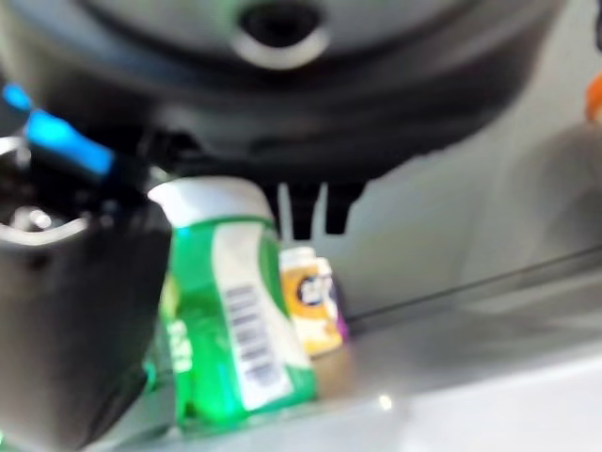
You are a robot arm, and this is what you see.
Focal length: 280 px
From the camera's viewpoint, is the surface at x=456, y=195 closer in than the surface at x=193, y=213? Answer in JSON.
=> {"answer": false}
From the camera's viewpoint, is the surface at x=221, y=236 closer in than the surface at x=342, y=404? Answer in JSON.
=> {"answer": false}
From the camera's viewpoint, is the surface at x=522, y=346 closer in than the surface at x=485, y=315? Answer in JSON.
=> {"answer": true}
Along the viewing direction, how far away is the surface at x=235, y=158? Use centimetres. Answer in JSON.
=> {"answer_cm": 6.8}
